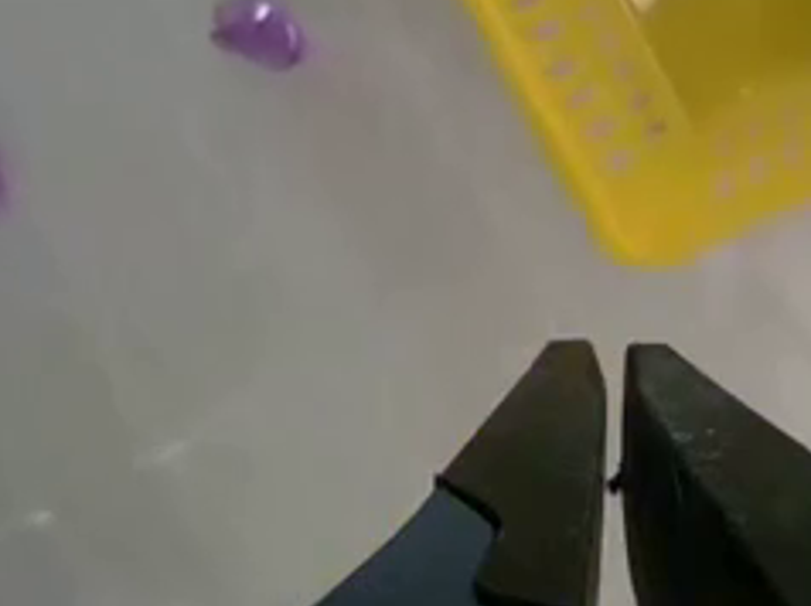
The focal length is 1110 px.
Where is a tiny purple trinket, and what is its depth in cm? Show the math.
Pixel: (253, 25)
Edge pixels: (215, 10), (306, 49)
Size in the image = sqrt((306 - 215)^2 + (49 - 10)^2) = 99 px
Physical size ≈ 2.5 cm
Distance = focal length * physical size / size in the image = 1110 * 2.5 / 99 = 28.0 cm
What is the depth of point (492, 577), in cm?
6.3
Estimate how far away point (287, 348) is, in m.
0.287
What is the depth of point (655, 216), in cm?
20.0
